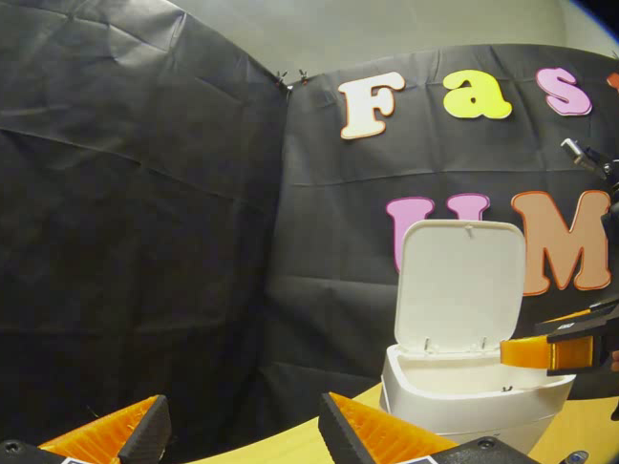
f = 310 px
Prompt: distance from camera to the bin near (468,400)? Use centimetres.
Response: 21.5 centimetres.

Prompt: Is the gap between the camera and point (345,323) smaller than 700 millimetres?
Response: No.

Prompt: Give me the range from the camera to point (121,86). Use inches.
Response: 18.4 inches.

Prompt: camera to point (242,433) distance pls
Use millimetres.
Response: 919 millimetres.

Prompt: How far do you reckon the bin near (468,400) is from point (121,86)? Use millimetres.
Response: 787 millimetres.

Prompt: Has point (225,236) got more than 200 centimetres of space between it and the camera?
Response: No.

